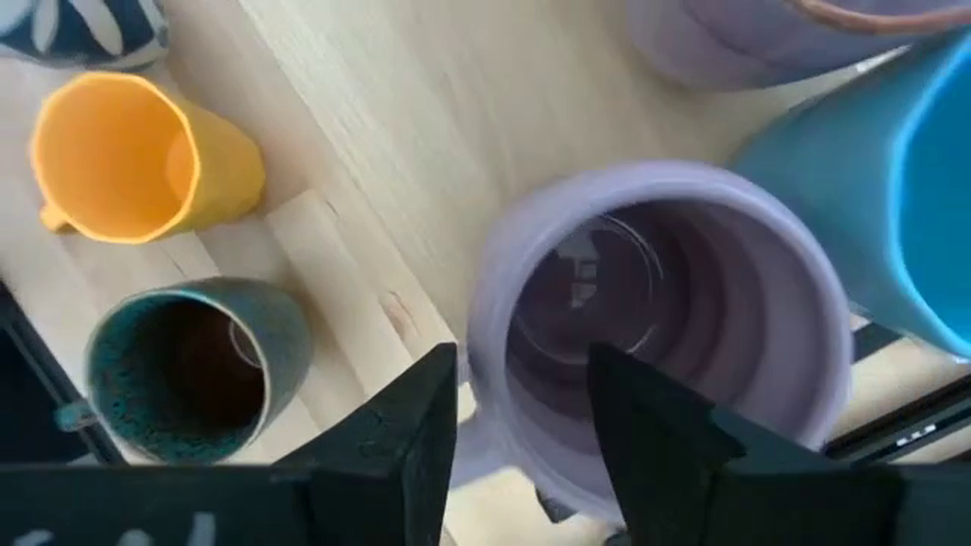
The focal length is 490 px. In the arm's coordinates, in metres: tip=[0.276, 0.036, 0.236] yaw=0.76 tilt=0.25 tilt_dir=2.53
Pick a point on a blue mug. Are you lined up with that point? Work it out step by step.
Blue mug: at (861, 160)
Where the gripper would land: (521, 306)
Offset right in the image ≈ 0.079 m
Offset up in the image ≈ 0.046 m
Image right, in the arm's axes = (cos(yaw), sin(yaw)) = (cos(0.76), sin(0.76)) = (0.725, 0.689)
Image up, in the arm's axes = (-sin(yaw), cos(yaw)) = (-0.689, 0.725)
Move = offset right * image right + offset up * image up = 0.079 * (0.725, 0.689) + 0.046 * (-0.689, 0.725) = (0.026, 0.088) m
Goal = tip + move = (0.276, 0.036) + (0.026, 0.088) = (0.302, 0.124) m
Distance to move = sqrt(0.026^2 + 0.088^2) = 0.092 m
Lined up (within 0.02 m)? 0.092 >= 0.02, so no
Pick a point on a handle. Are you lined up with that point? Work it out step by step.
Handle: at (52, 219)
Where the gripper would land: (521, 306)
Offset right in the image ≈ -0.266 m
Offset up in the image ≈ 0.034 m
Image right, in the arm's axes = (cos(yaw), sin(yaw)) = (cos(0.76), sin(0.76)) = (0.725, 0.689)
Image up, in the arm's axes = (-sin(yaw), cos(yaw)) = (-0.689, 0.725)
Move = offset right * image right + offset up * image up = -0.266 * (0.725, 0.689) + 0.034 * (-0.689, 0.725) = (-0.216, -0.159) m
Goal = tip + move = (0.276, 0.036) + (-0.216, -0.159) = (0.060, -0.123) m
Distance to move = sqrt((-0.216)^2 + (-0.159)^2) = 0.268 m
Lined up (within 0.02 m)? 0.268 >= 0.02, so no
